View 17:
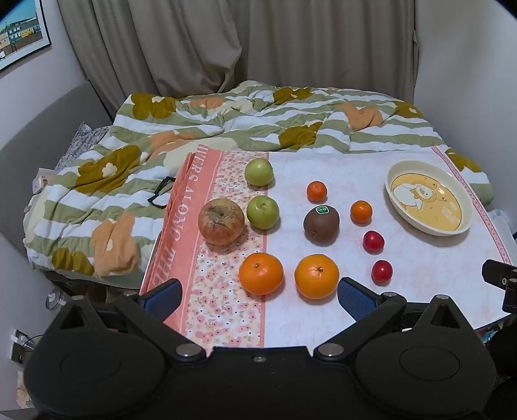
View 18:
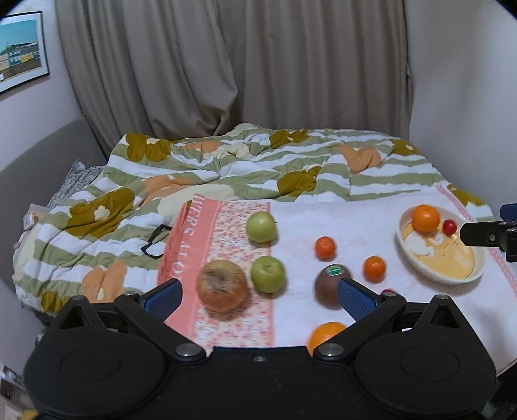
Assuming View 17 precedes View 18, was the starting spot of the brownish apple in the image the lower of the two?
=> No
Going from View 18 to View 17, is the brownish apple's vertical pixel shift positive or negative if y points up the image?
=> Positive
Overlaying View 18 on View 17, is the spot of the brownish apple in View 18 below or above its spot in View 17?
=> Below
